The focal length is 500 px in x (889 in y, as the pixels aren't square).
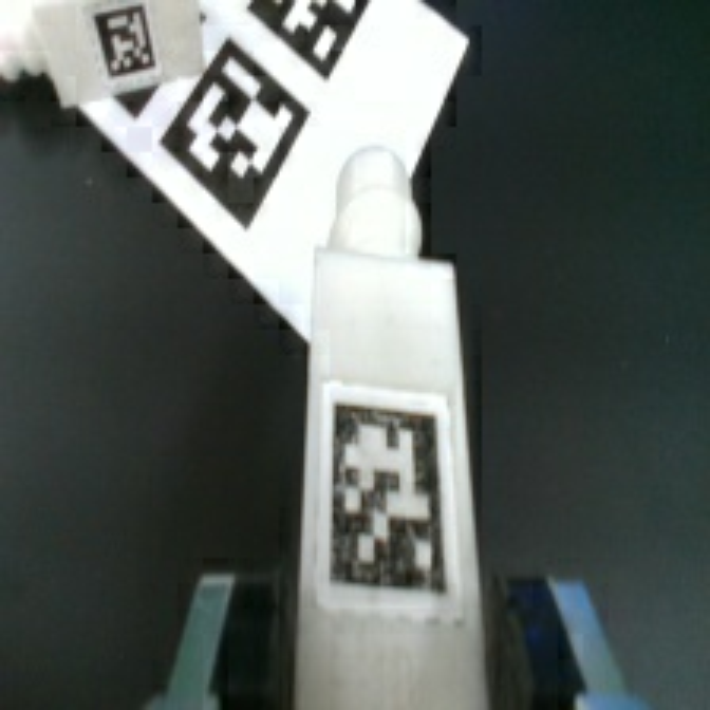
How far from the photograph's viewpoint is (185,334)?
0.195m

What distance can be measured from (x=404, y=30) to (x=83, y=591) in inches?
7.85

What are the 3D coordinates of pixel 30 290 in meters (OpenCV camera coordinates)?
(-0.128, -0.013, 0.195)

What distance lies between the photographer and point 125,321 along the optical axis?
0.639 ft

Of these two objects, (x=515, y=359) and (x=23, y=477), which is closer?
(x=23, y=477)

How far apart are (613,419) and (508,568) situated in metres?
0.059

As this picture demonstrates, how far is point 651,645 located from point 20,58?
0.286 m

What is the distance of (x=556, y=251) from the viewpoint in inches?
8.73

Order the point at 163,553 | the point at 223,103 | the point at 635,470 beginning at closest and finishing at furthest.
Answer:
the point at 163,553, the point at 635,470, the point at 223,103

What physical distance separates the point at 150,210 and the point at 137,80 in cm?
4.1

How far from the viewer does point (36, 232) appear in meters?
0.203

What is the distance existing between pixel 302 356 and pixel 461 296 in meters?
0.068

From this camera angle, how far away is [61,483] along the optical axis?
0.175m

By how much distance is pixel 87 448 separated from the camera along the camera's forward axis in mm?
179

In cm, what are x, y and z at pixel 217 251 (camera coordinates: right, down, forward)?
(-5.9, -2.3, 20.7)

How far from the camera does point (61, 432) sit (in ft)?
0.590

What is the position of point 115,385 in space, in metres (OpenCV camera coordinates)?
(-0.091, 0.007, 0.187)

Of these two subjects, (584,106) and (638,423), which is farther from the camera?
(584,106)

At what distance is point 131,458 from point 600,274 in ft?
0.641

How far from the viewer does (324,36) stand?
0.820ft

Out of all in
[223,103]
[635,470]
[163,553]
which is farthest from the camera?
[223,103]

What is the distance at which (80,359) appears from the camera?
18.8cm
